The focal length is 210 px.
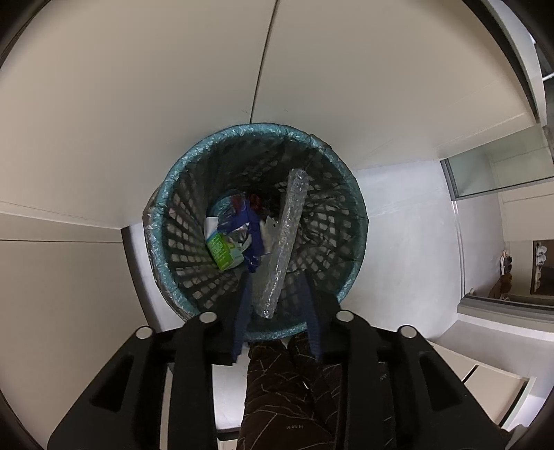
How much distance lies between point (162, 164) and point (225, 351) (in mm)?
291

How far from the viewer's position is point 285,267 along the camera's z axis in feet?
1.026

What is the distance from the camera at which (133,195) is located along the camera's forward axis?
34.6 cm

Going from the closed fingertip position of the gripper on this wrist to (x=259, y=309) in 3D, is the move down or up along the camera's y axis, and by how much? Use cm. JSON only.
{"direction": "down", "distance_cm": 8.8}

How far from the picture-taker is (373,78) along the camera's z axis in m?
0.176

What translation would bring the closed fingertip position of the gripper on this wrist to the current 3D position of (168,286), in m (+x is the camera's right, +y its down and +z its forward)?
(-0.126, 0.035, 0.094)

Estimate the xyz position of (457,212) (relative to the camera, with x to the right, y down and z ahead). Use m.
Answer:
(1.158, -0.099, 0.984)

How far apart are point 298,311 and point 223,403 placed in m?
0.811

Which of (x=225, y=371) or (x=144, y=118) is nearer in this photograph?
(x=144, y=118)

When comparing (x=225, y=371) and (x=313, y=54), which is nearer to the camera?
(x=313, y=54)

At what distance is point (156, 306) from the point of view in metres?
0.662

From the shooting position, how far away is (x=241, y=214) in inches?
18.21

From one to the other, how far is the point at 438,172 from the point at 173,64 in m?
1.404

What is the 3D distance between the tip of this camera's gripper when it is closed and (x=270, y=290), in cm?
18.2

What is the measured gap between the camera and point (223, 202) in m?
0.473

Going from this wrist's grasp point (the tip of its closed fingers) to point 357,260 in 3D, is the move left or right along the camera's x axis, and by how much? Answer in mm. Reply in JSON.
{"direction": "right", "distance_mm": 115}

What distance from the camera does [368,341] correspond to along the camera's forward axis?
63 millimetres

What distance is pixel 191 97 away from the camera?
0.525ft

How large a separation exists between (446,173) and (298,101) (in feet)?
4.390

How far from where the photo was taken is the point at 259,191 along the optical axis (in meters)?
0.466

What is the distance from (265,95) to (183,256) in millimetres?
240

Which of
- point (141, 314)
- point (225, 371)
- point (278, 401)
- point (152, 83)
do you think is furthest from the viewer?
point (225, 371)

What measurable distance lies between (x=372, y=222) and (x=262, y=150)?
2.336 ft

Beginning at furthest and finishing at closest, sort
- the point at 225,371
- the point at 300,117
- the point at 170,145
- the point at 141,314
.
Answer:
1. the point at 225,371
2. the point at 141,314
3. the point at 300,117
4. the point at 170,145

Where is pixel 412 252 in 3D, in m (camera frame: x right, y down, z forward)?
(0.681, 0.123, 0.897)

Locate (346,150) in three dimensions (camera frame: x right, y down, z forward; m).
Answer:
(0.157, -0.171, 0.432)

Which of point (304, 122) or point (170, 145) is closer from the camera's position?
point (170, 145)
